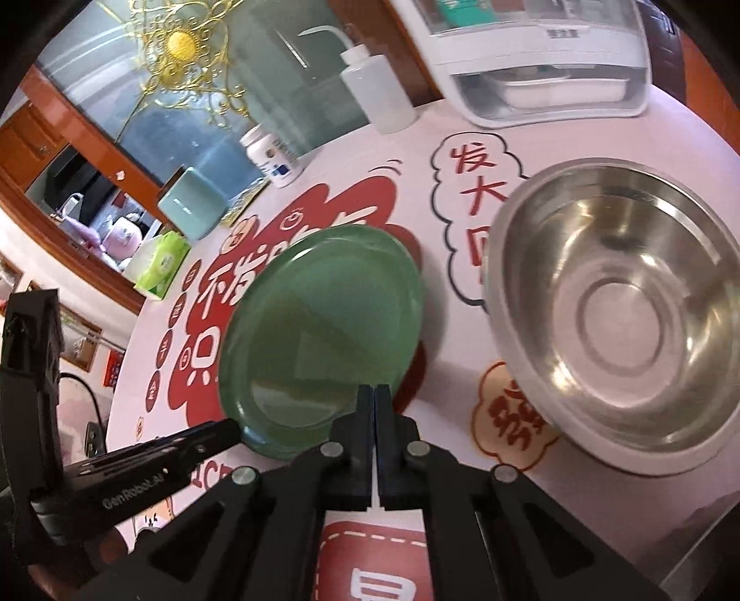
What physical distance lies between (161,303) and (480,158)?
0.579m

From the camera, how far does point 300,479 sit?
61 millimetres

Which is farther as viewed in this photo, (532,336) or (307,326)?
(307,326)

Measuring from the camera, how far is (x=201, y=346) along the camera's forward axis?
0.284m

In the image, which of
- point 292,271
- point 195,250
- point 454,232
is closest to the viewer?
point 454,232

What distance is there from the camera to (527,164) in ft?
0.606

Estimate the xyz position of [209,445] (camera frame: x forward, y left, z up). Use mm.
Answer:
(133, 94, -74)

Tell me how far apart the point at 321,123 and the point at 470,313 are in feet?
1.448

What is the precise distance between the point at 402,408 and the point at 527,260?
10.0cm

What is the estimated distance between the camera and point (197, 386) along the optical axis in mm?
255

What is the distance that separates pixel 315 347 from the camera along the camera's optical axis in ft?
0.563

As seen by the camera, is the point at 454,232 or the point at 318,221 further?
the point at 318,221

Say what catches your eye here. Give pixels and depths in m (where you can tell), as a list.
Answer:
- steel bowl [620,318]
- glossy green plate [323,333]: 0.174 m

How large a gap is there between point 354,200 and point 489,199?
135mm

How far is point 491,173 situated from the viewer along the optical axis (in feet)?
0.651

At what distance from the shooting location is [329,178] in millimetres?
318

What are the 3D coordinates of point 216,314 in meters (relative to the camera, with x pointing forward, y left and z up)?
(0.298, 0.183, 0.005)

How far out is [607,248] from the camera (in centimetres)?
11.8
